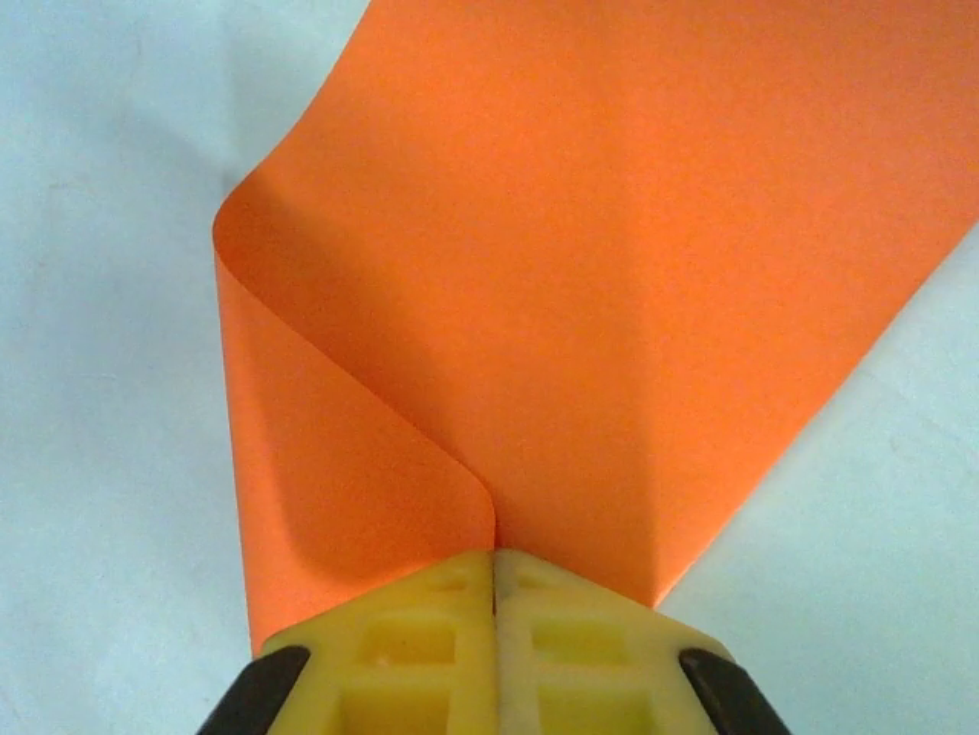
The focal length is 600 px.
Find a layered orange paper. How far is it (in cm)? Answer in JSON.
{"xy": [562, 256], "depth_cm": 9.2}
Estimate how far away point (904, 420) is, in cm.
7.5
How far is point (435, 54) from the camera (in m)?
0.102
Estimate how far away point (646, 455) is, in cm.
8.7
